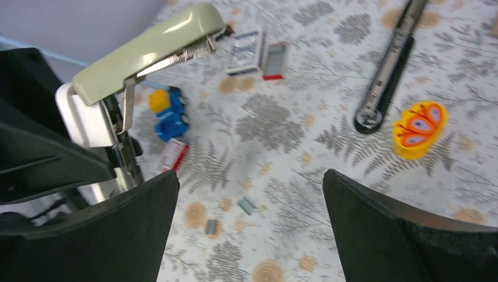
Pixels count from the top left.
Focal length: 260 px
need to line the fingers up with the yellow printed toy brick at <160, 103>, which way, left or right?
Left, no doubt.
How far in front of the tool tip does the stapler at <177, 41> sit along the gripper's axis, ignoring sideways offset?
Still 4.8 centimetres.
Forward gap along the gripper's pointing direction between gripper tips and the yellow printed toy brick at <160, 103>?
Approx. 26.5 centimetres.
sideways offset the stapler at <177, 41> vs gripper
Roughly 3.9 centimetres to the left for the stapler at <177, 41>.
